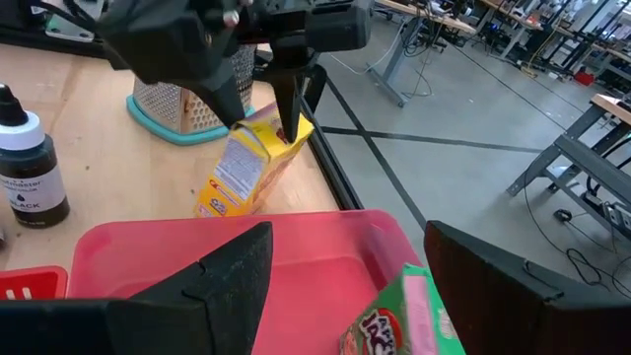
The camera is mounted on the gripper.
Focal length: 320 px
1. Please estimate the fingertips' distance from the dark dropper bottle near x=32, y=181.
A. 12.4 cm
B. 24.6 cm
B. 24.6 cm
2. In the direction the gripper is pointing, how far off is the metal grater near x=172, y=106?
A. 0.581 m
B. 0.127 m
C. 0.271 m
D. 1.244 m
C. 0.271 m
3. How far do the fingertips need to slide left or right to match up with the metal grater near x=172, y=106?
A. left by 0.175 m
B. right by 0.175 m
A. left by 0.175 m
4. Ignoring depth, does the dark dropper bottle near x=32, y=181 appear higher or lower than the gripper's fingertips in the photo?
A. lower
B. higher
B. higher
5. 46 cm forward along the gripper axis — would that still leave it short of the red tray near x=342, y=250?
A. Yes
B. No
B. No
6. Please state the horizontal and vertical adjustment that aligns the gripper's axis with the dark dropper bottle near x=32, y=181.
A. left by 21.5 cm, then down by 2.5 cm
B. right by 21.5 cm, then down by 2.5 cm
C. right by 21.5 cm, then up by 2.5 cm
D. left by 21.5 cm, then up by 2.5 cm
A. left by 21.5 cm, then down by 2.5 cm
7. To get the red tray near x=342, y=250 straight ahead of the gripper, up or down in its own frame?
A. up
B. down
B. down
